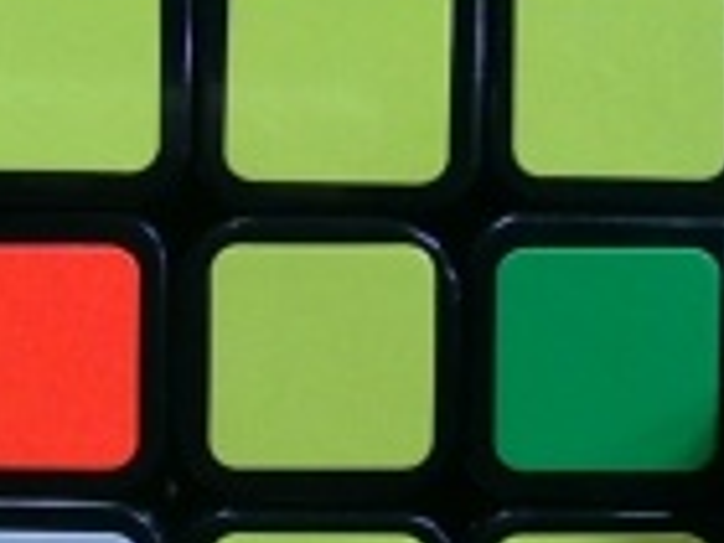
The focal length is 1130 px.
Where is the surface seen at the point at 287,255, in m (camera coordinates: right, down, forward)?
(-0.006, -0.001, 0.081)

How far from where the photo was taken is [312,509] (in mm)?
83

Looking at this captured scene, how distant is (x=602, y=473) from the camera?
0.084m

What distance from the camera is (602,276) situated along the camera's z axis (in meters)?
0.083

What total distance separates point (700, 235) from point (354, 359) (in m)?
0.026

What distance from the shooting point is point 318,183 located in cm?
8.1

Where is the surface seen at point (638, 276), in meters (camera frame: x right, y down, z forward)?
(0.019, 0.000, 0.084)

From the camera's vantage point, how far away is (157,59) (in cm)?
7.8

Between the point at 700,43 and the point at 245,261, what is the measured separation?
0.035m

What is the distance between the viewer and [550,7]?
8.2cm

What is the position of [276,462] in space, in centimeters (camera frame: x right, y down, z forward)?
(-0.6, 1.4, 8.2)

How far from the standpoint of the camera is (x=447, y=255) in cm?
8.3

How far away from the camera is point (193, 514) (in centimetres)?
8.2

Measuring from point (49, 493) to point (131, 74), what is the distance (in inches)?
1.22

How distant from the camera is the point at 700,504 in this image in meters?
0.085

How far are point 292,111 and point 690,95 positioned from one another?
0.028m

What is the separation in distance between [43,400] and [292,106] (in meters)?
0.028
